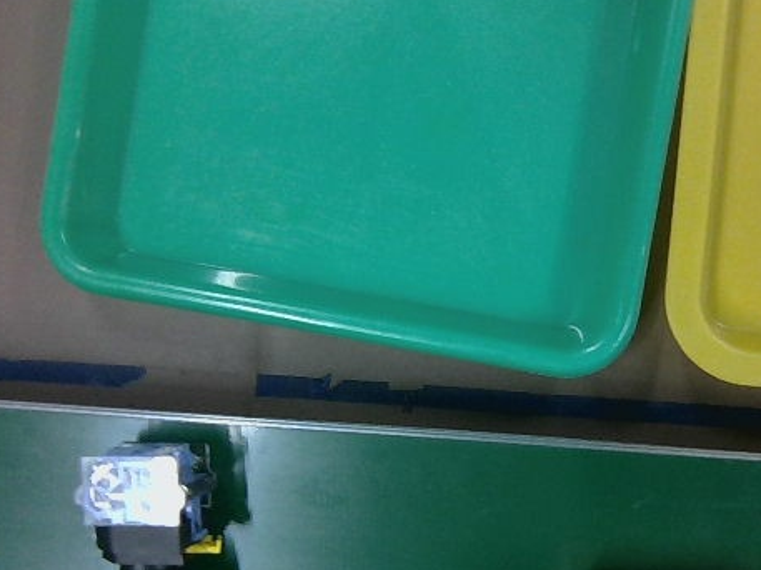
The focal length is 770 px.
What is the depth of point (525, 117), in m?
0.337
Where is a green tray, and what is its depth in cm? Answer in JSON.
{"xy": [420, 170], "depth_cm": 33.9}
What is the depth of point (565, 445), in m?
0.281
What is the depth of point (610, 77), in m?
0.334
